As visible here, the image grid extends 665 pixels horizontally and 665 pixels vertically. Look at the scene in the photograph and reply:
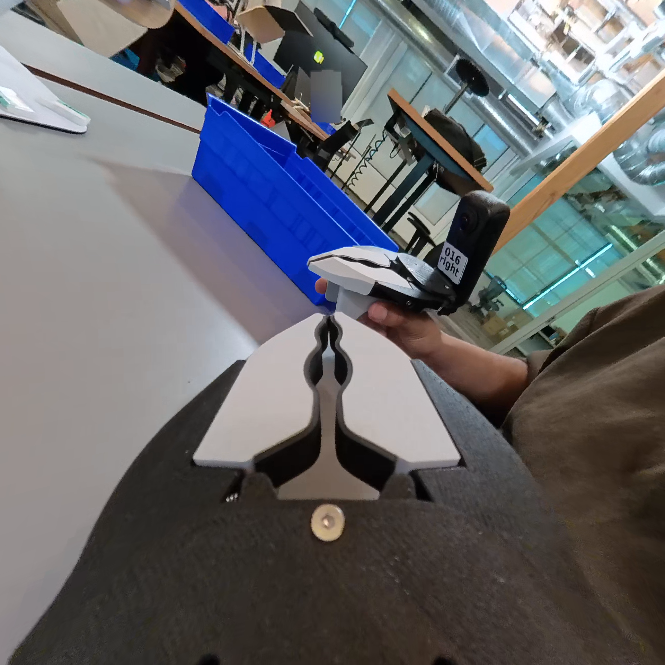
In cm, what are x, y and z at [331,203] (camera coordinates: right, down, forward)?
(-0.2, -24.3, 52.5)

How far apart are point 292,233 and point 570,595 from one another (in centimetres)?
36.7

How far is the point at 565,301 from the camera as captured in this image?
3397 mm

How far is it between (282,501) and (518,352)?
17.806ft

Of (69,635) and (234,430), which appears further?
(234,430)

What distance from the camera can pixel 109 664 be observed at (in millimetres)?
36

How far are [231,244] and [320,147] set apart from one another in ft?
10.97

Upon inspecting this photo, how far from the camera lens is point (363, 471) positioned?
73 millimetres

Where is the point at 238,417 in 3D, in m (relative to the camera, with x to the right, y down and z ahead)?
(-0.025, 0.023, 0.074)

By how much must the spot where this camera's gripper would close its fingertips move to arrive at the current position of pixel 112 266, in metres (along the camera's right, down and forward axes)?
(-0.168, -0.041, 0.070)

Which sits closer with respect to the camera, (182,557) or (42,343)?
(182,557)

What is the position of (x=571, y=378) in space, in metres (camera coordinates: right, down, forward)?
(0.245, 0.047, 0.286)

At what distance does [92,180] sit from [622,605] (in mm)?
501

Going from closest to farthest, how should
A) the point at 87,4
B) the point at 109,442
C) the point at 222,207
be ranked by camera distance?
the point at 109,442
the point at 222,207
the point at 87,4

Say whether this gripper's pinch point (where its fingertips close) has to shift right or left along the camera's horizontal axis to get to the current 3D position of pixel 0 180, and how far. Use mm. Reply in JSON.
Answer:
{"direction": "left", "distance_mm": 240}

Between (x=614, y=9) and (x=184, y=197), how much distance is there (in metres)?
4.49

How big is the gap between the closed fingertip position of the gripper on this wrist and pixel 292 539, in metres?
0.11

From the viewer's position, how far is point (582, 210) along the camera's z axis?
470.5 cm

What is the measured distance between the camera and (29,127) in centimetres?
25.8

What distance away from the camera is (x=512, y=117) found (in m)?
4.59

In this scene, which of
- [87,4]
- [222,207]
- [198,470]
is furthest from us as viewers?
[87,4]

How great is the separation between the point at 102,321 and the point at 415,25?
712.5 cm

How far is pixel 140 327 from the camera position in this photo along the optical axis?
196 mm

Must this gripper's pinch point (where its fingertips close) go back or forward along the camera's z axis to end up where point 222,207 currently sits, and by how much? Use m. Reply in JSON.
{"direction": "forward", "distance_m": 0.253}

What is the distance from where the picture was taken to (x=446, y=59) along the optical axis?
15.802 feet

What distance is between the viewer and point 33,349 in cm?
14.9

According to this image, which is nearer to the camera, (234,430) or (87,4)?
(234,430)
